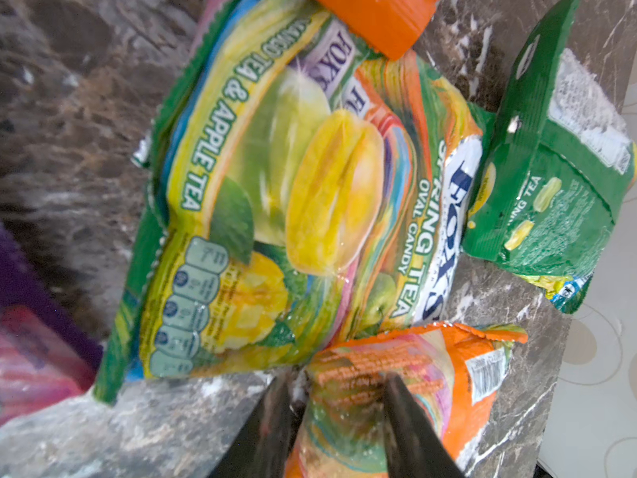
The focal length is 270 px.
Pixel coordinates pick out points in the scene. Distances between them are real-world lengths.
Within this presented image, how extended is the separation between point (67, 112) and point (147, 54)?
0.089ft

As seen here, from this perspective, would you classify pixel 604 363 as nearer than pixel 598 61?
No

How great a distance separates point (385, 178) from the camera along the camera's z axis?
92 mm

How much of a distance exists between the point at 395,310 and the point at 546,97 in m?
0.121

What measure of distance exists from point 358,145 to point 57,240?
94 millimetres

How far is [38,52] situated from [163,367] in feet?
0.285

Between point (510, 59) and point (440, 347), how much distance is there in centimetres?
17.1

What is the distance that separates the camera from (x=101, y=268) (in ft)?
0.296

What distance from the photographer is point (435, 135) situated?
0.337ft

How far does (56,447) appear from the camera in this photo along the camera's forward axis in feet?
0.307

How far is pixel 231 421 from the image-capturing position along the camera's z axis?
4.70 inches

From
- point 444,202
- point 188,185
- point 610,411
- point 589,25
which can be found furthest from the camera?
point 610,411

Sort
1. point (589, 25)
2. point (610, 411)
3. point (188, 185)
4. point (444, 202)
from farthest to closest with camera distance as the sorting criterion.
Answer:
point (610, 411) > point (589, 25) > point (444, 202) > point (188, 185)

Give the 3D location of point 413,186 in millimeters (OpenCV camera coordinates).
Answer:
(37, -19, 99)

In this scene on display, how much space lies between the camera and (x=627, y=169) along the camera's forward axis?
0.479 ft

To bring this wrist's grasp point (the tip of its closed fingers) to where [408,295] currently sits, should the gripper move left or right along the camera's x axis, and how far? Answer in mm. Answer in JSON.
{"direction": "right", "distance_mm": 33}

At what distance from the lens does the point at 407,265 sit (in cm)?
10.5

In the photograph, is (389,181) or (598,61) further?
(598,61)

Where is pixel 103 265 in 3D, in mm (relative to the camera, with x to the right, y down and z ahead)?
(-68, 8, 90)

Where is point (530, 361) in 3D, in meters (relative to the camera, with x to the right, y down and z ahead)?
(0.207, 0.112, 0.247)

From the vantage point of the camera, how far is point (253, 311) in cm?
8.2

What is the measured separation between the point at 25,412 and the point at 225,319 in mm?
53

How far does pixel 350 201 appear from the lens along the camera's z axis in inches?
3.39

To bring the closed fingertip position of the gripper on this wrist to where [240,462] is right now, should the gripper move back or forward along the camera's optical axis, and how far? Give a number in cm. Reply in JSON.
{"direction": "back", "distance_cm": 3.3}

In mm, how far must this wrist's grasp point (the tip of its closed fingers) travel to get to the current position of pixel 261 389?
44

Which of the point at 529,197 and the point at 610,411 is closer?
the point at 529,197

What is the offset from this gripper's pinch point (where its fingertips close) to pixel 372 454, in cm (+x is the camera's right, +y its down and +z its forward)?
(1.3, 2.1, -0.2)
